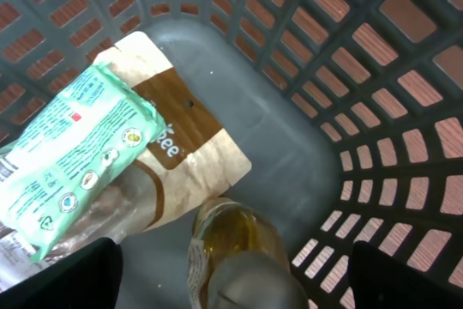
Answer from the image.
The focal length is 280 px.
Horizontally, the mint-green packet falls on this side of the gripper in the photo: left
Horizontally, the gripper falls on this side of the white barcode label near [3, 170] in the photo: right
